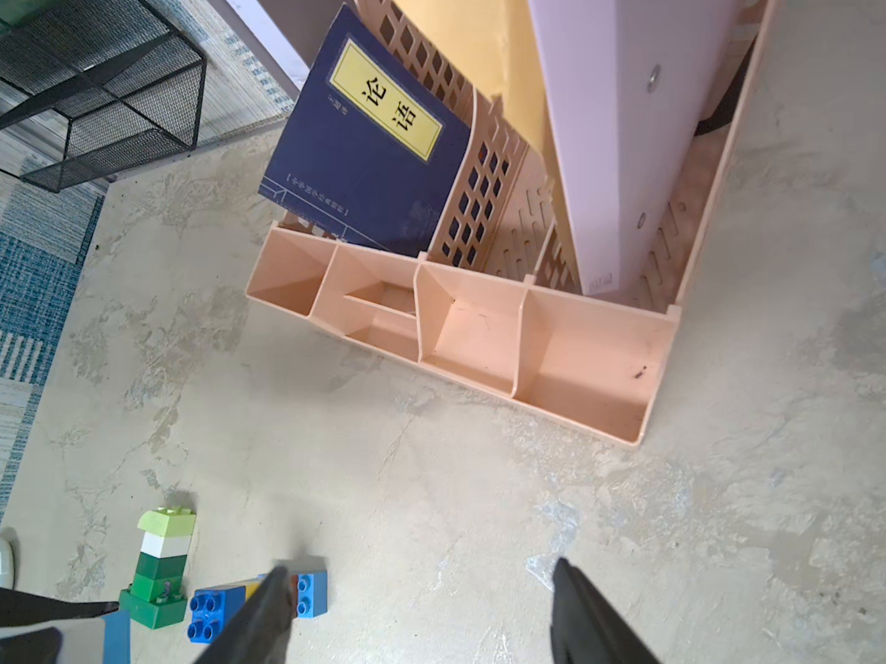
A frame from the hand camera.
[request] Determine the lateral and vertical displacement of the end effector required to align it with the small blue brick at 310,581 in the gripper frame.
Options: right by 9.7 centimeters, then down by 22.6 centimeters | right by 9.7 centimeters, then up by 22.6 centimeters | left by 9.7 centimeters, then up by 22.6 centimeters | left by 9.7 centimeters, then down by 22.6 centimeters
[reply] left by 9.7 centimeters, then down by 22.6 centimeters
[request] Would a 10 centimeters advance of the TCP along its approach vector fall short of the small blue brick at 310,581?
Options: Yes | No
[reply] Yes
